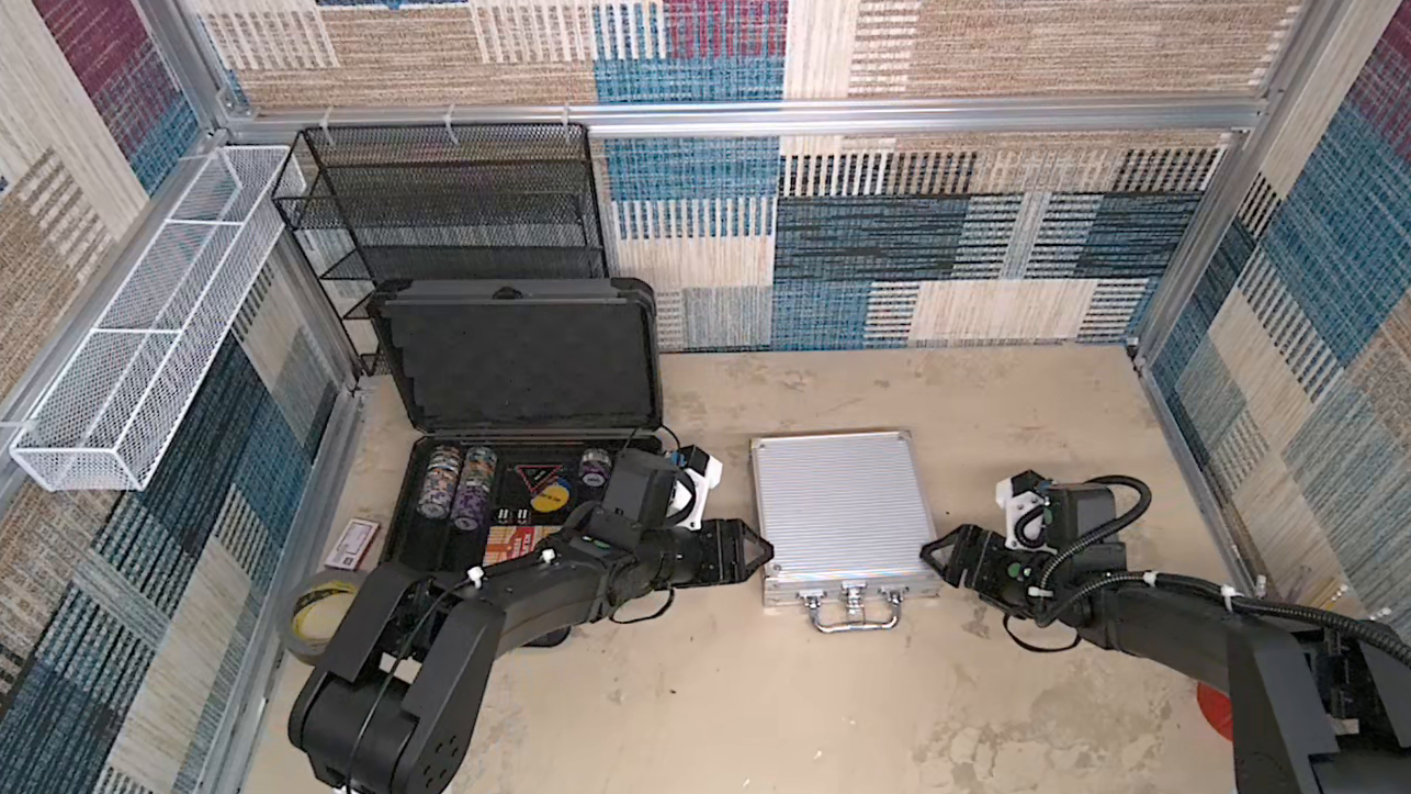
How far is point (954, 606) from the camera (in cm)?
97.2
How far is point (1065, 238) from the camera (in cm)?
113.3
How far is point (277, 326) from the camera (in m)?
1.090
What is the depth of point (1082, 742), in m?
0.874
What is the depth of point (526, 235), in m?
1.113
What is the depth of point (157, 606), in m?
0.842
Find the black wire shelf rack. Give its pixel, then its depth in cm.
(364, 213), 107.6 cm
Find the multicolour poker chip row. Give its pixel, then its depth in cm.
(456, 479), 105.3 cm
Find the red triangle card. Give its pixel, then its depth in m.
(535, 476), 1.075 m
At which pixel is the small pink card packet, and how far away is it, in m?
(354, 539), 1.032 m
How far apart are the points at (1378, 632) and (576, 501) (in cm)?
80.0
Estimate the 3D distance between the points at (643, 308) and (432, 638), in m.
0.512
